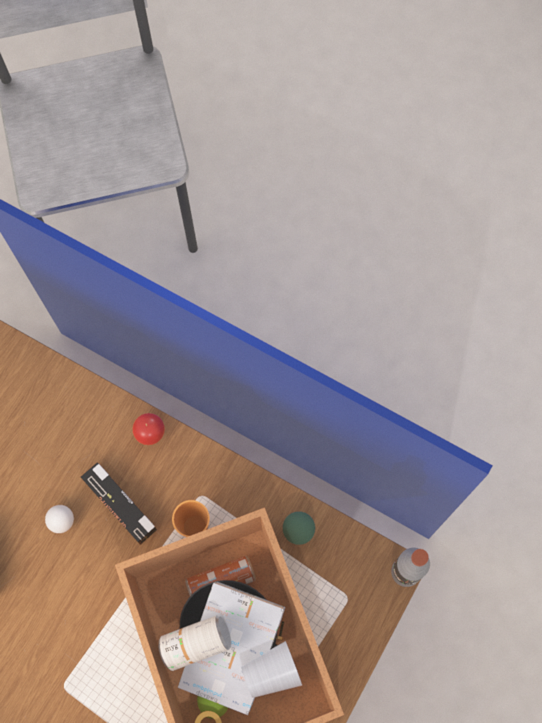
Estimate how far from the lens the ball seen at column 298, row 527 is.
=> ~6.9 feet
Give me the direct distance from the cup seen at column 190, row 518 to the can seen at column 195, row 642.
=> ~1.0 feet
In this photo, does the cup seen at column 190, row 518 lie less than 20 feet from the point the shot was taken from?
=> Yes
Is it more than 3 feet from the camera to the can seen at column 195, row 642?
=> Yes
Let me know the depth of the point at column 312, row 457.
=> ~8.9 feet
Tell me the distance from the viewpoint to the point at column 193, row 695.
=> ~6.7 feet
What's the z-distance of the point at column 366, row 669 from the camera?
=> ~6.8 feet
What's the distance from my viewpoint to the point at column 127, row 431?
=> ~7.3 feet
